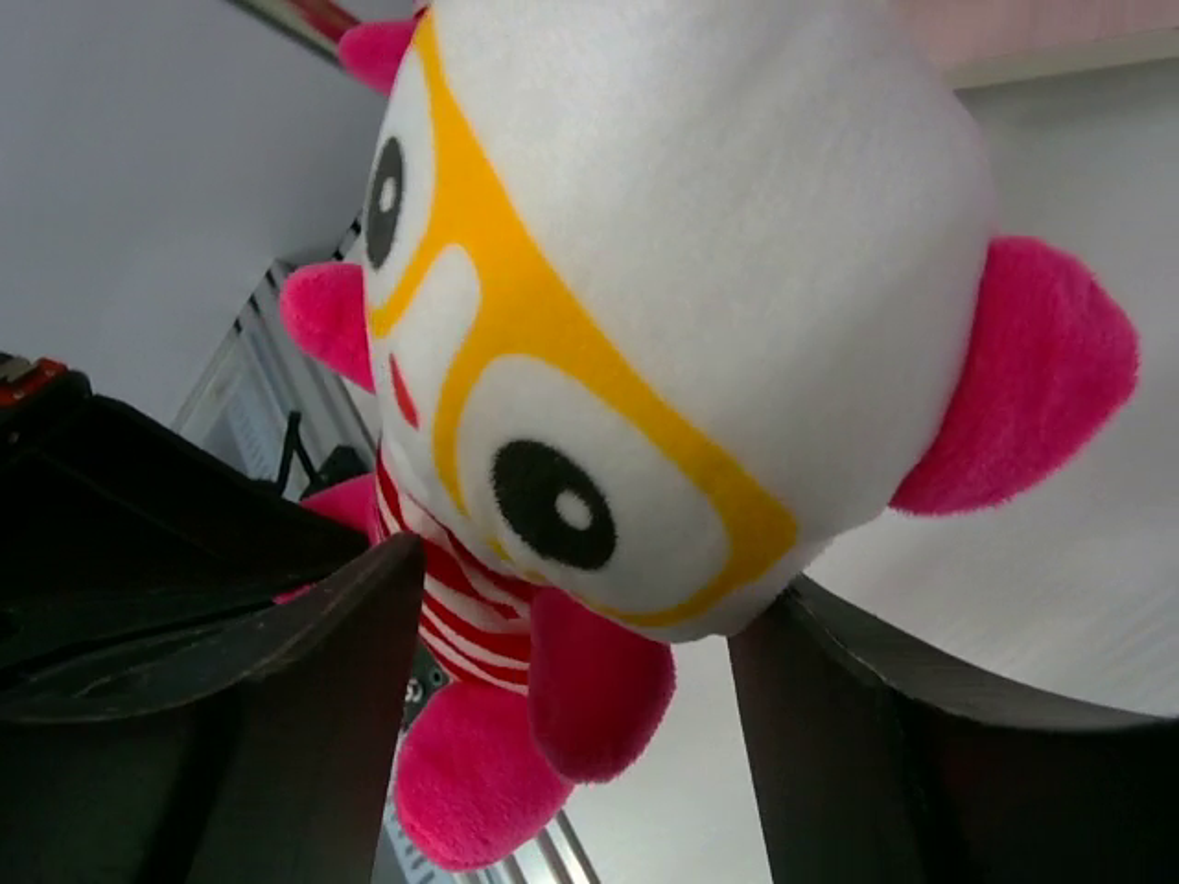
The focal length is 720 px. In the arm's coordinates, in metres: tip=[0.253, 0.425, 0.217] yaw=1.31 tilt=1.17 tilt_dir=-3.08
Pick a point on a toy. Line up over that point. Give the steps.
Toy: pixel (693, 302)
Spot straight below the gripper: (850, 567)
Offset right in the image ≈ 0.058 m (measured in the arm's xy plane; from this camera angle, the point appears left of the landing spot)
Offset up in the image ≈ 0.021 m
Image right, in the arm's axes = (cos(yaw), sin(yaw)) = (cos(1.31), sin(1.31)) = (0.258, 0.966)
Image up, in the arm's axes = (-sin(yaw), cos(yaw)) = (-0.966, 0.258)
Move = offset right * image right + offset up * image up = 0.058 * (0.258, 0.966) + 0.021 * (-0.966, 0.258) = (-0.005, 0.061) m
New position = tip + move = (0.253, 0.425) + (-0.005, 0.061) = (0.248, 0.486) m
Distance to move = sqrt((-0.005)^2 + 0.061^2) = 0.061 m
Lined up to begin with (within 0.02 m)? 0.061 >= 0.02, so no
